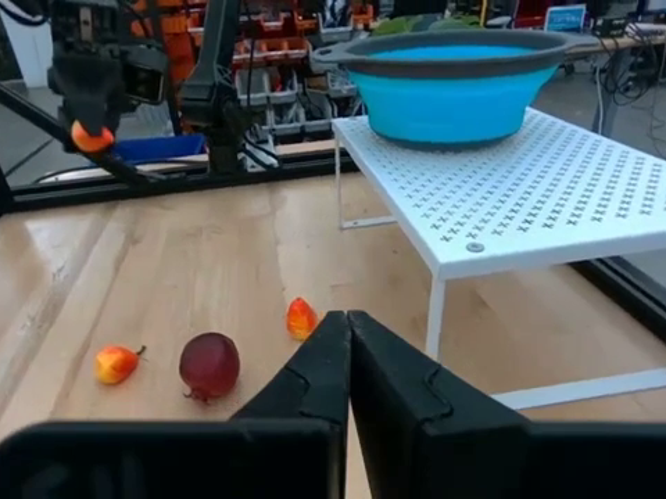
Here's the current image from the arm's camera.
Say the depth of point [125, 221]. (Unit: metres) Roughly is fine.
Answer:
0.63 m
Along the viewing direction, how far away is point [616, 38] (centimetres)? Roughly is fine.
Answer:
243 cm
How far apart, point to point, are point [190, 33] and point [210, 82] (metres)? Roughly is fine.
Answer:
1.99 m
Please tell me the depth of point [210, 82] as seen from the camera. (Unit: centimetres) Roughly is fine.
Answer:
64 cm
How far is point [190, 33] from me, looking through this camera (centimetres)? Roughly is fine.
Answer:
232 cm
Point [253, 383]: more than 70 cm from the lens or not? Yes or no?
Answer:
no
